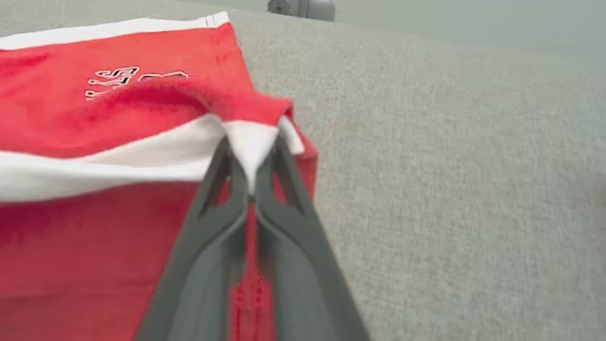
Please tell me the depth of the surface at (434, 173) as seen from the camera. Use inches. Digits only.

9.6

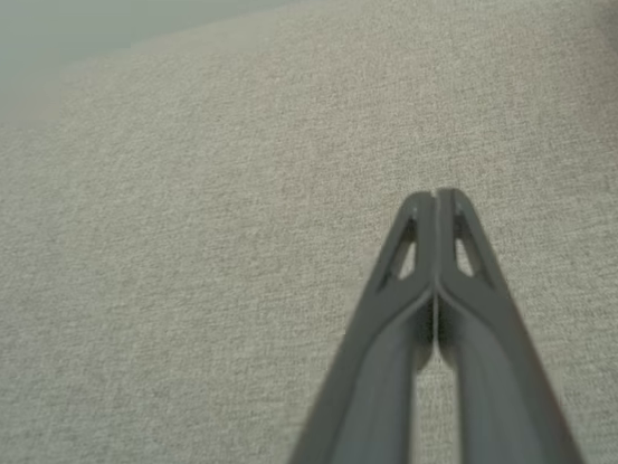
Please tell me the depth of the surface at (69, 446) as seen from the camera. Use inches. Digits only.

8.4

